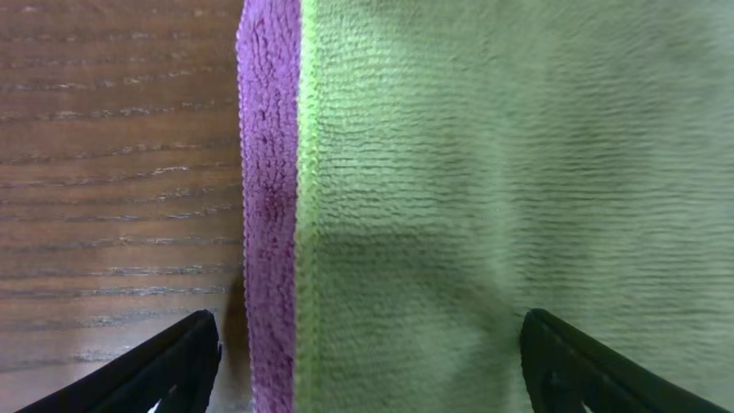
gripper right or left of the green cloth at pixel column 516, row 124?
left
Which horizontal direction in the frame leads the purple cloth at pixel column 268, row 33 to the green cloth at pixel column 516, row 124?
right
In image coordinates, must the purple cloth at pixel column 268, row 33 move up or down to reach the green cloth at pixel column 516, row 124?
down
